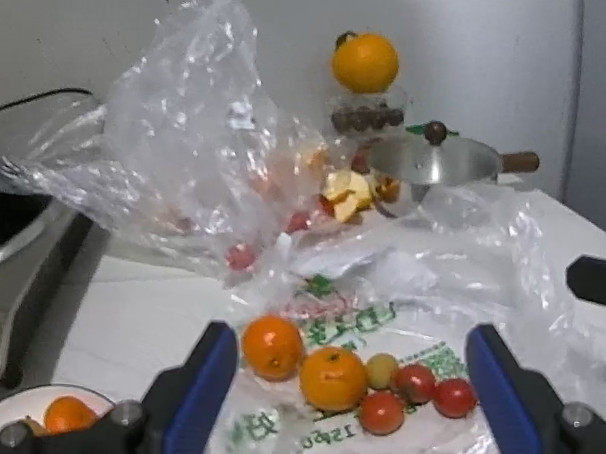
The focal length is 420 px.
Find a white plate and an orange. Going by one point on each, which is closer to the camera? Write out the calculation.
White plate: pixel (33, 402), depth ≈ 22.4 cm
Orange: pixel (333, 374), depth ≈ 25.4 cm
Compare the depths: 22.4 < 25.4
Closer to the camera: white plate
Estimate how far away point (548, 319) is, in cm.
27.6
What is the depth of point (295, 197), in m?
0.440
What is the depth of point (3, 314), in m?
0.238
